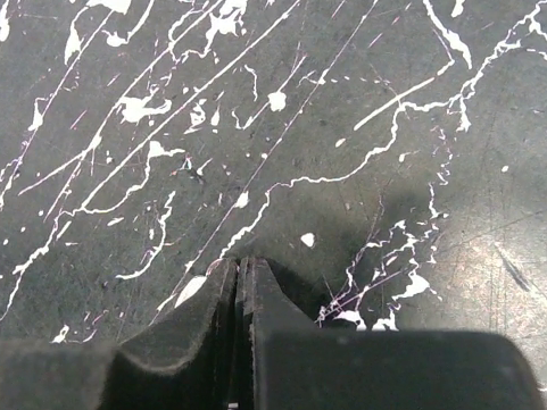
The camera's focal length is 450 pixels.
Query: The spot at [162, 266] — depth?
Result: 16.3 centimeters.
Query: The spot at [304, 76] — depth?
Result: 15.3 centimeters.
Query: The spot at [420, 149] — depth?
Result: 14.1 centimeters.
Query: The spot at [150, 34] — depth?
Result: 17.0 centimeters.
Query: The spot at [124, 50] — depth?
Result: 17.2 centimeters.
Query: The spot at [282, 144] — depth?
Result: 15.3 centimeters.
